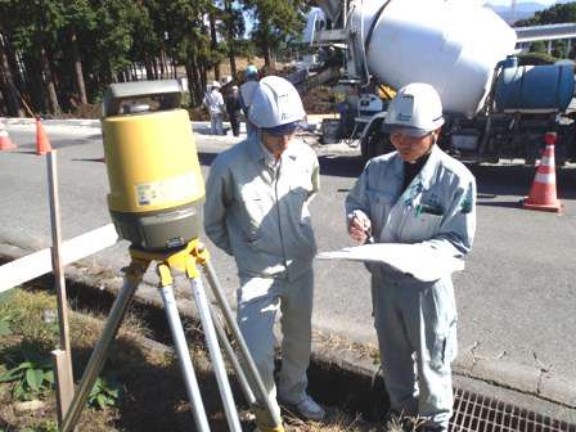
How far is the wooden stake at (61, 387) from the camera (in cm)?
246.1
